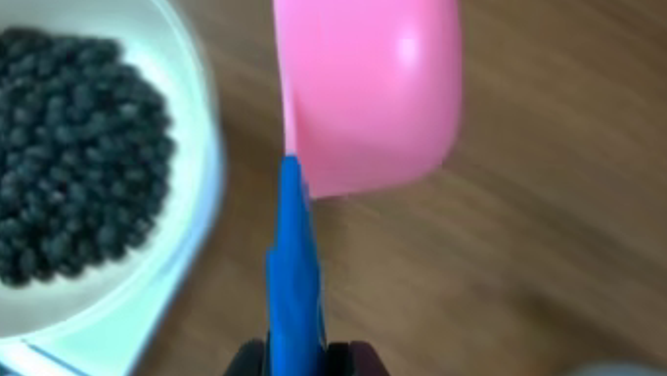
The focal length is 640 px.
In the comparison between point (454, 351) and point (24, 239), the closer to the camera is point (24, 239).
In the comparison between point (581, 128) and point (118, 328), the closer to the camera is point (118, 328).
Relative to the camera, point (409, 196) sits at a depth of 354mm.
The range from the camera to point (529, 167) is 361mm.
